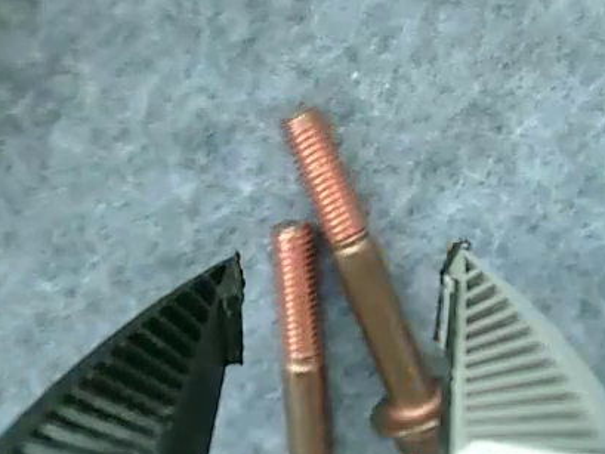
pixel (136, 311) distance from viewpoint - 15.0 centimetres.
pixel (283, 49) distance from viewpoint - 13.5 centimetres.
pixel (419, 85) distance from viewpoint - 13.6 centimetres.
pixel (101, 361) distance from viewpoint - 10.1 centimetres.
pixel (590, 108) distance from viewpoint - 13.7 centimetres.
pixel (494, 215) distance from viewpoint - 14.2 centimetres.
